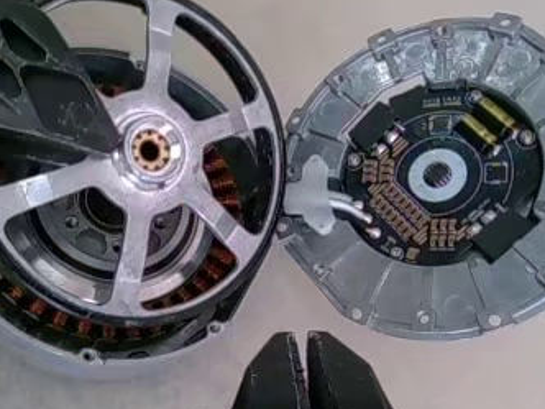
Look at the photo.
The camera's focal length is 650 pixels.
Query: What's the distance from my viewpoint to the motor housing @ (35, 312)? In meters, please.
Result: 0.144
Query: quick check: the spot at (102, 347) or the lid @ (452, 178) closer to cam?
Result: spot at (102, 347)
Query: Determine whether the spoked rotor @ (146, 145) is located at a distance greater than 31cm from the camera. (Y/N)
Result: N
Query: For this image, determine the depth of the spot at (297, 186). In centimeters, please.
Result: 18.2
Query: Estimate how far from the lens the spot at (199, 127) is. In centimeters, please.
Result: 15.4
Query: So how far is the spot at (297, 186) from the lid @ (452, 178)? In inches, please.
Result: 1.6
